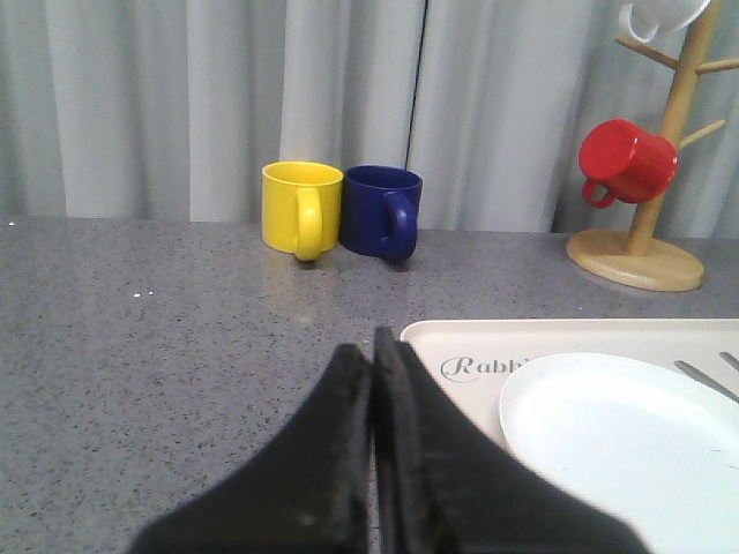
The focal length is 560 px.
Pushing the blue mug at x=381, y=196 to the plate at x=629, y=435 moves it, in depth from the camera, closer
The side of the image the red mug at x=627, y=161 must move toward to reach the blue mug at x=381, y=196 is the left.
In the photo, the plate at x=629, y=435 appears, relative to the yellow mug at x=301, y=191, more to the right.
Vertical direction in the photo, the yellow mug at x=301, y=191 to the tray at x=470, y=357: down.
